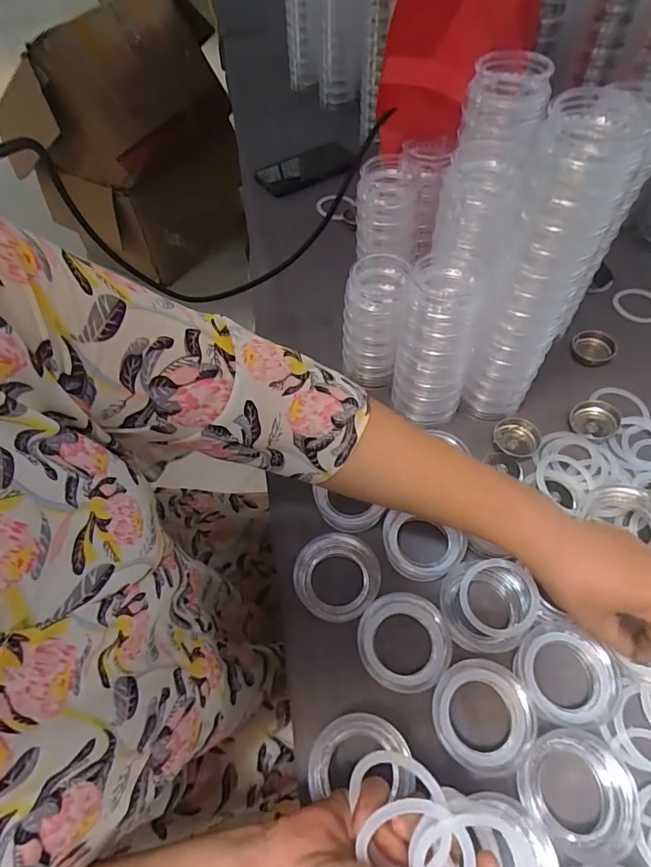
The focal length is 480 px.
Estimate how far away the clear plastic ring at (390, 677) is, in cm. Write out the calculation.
Endpoints: (404, 592), (404, 694)
Real size ≈ 7.8 cm
Size in pixels = 694 − 592 = 102 px
Depth = focal length × real size / size in pixels = 480 × 7.8 / 102 = 36.7 cm
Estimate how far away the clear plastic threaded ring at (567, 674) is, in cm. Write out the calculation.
Endpoints: (514, 672), (619, 673)
Real size ≈ 7.7 cm
Size in pixels = √((619 − 514)² + (673 − 672)²) = 105 px
Depth = focal length × real size / size in pixels = 480 × 7.7 / 105 = 35.2 cm
